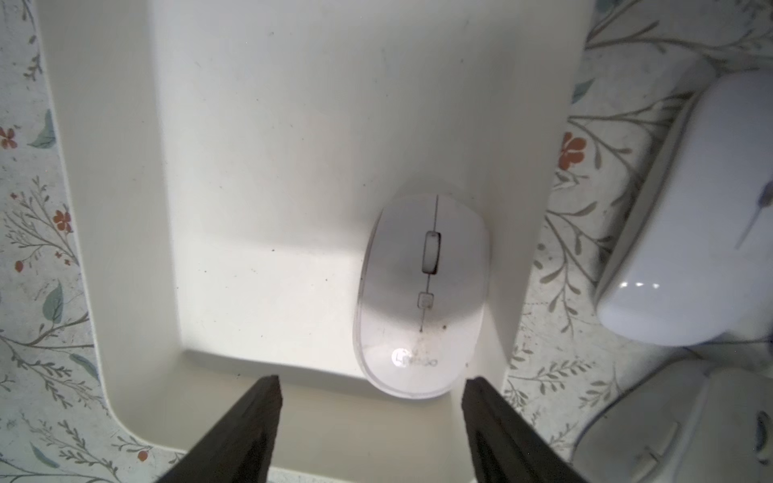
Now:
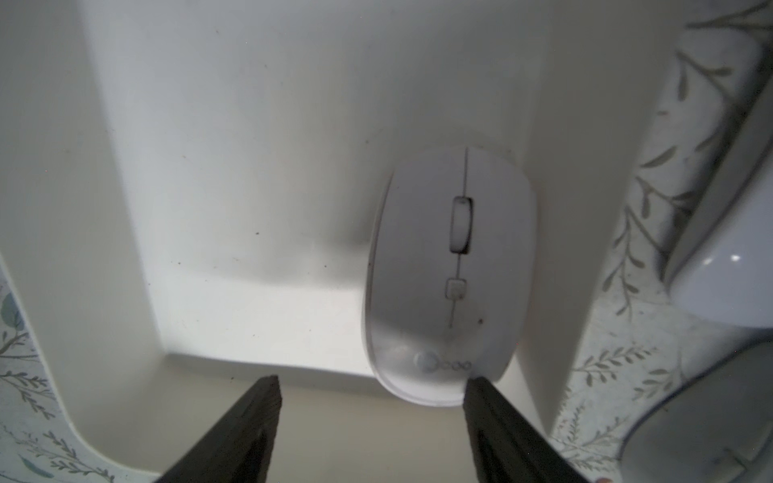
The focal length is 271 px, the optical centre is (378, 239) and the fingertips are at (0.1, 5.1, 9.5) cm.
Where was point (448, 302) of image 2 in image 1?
[419, 311]
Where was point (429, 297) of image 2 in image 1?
[405, 306]
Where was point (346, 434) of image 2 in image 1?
[336, 425]
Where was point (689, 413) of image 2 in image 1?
[621, 419]
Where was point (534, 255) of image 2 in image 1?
[489, 279]
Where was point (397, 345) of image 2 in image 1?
[379, 343]
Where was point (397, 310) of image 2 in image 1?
[381, 316]
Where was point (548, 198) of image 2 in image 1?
[499, 236]
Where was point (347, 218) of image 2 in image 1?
[346, 241]
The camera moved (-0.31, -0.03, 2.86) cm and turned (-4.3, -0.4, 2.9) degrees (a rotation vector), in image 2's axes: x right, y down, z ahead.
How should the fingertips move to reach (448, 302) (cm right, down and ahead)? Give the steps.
Match in image 1: (419, 311)
Lens distortion: small
Corrected for the turn = (419, 311) rotated by (4.3, 0.4, -2.9) degrees = (423, 288)
Shift in x = 423 - 448 = -25 px
Pixels from centre = 423 - 378 = 45 px
Depth = (focal length · move right - pixels from centre · move ahead) / shift = (271 · (-0.31) - 45 · 2.86) / (-25) = (-84.01 - 128.7) / (-25) = -212.71 / (-25) = 8.5 cm
Right of the camera = (x - centre x) · depth / focal length = (448 - 378) · 8.5 / 271 = 2.2 cm
Down from the camera = (y - centre y) · depth / focal length = (302 - 239) · 8.5 / 271 = 2.0 cm
From the fingertips = (right, down, depth) - fingertips = (2.2, 2.0, 8.5) - (0.1, 5.1, 9.5) = (2.1, -3.1, -1.0) cm
Would closing now pinch that exact spot? no
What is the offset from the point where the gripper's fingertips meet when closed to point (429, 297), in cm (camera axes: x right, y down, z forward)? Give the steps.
Match in image 1: (405, 306)
Lens distortion: small
Corrected for the turn = (405, 306) rotated by (4.3, 0.4, -2.9) degrees = (409, 283)
Shift in x = 409 - 429 = -20 px
Pixels from centre = 409 - 378 = 31 px
Depth = (focal length · move right - pixels from centre · move ahead) / shift = (271 · (-0.31) - 31 · 2.86) / (-20) = (-84.01 - 88.66) / (-20) = -172.67 / (-20) = 8.6 cm
Right of the camera ≈ 1.6 cm
Down from the camera ≈ 1.7 cm
From the fingertips = (right, down, depth) - fingertips = (1.6, 1.7, 8.6) - (0.1, 5.1, 9.5) = (1.5, -3.4, -0.9) cm
Would closing now pinch that exact spot? no
